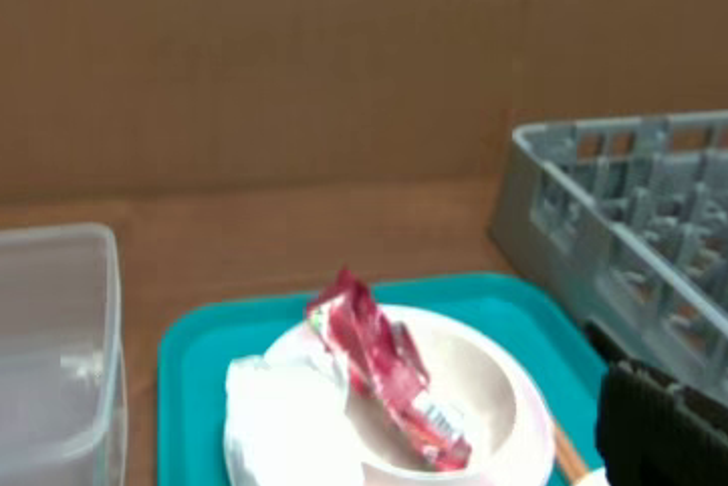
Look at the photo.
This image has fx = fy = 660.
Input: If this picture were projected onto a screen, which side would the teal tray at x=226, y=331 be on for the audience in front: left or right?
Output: left
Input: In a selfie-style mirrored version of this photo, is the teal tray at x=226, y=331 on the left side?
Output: no
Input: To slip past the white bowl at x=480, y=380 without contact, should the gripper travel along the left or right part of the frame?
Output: left
